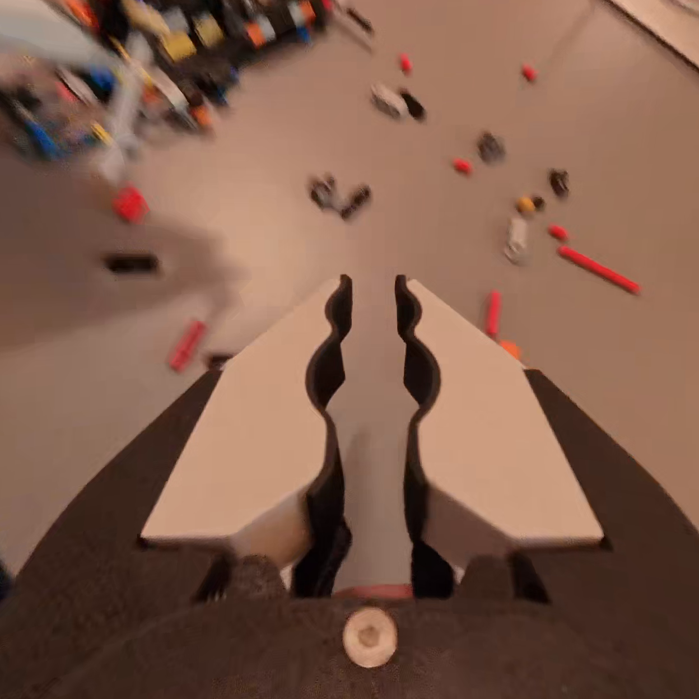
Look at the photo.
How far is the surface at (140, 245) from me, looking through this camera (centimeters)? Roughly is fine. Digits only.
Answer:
22
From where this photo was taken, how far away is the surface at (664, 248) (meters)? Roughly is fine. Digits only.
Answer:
0.25
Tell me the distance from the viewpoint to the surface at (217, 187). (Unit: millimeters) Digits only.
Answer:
239
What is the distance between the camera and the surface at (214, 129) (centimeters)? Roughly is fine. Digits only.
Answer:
25
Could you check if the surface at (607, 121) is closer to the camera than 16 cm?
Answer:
nope
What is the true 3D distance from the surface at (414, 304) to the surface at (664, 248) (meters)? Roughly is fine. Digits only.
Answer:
0.22
